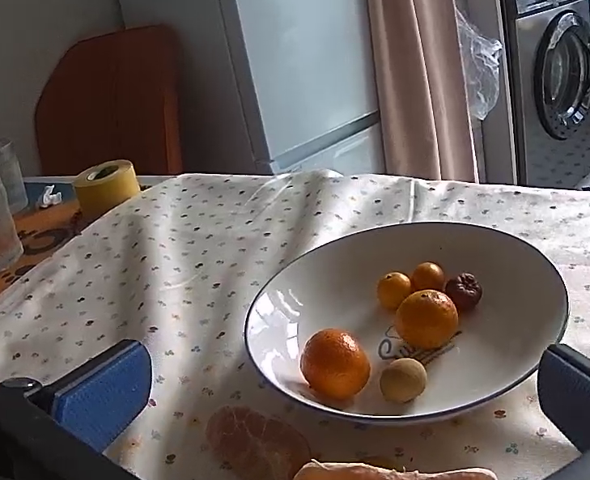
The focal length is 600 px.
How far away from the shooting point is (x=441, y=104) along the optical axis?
1.399 meters

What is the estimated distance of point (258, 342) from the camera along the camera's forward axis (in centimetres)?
37.9

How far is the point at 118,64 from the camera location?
131.0cm

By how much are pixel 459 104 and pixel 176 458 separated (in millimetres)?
1267

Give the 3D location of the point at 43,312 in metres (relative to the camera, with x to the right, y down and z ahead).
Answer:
(-0.235, 0.070, 0.526)

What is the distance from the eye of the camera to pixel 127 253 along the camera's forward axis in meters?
0.592

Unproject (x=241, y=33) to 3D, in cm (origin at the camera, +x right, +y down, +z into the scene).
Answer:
(-10.6, -39.4, 110.9)

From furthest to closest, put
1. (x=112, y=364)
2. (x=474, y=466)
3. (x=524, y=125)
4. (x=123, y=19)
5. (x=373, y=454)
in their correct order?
1. (x=524, y=125)
2. (x=123, y=19)
3. (x=373, y=454)
4. (x=474, y=466)
5. (x=112, y=364)

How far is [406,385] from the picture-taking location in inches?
13.15

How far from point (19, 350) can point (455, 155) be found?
1217 mm

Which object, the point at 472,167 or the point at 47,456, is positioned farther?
the point at 472,167

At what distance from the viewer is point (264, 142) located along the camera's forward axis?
1213 millimetres

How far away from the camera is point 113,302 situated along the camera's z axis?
526 millimetres

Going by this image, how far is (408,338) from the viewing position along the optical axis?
37.7cm

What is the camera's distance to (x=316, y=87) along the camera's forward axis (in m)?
1.254

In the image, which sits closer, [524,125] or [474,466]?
[474,466]

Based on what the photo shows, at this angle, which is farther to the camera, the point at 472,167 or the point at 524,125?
the point at 524,125

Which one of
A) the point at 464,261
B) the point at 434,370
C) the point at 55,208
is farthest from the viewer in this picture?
the point at 55,208

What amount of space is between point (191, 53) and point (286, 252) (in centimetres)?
85.8

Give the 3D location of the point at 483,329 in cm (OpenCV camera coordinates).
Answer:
(12.4, 6.0, 38.4)

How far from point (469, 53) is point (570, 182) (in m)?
0.749

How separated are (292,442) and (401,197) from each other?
33.5cm

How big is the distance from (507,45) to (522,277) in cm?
144.6
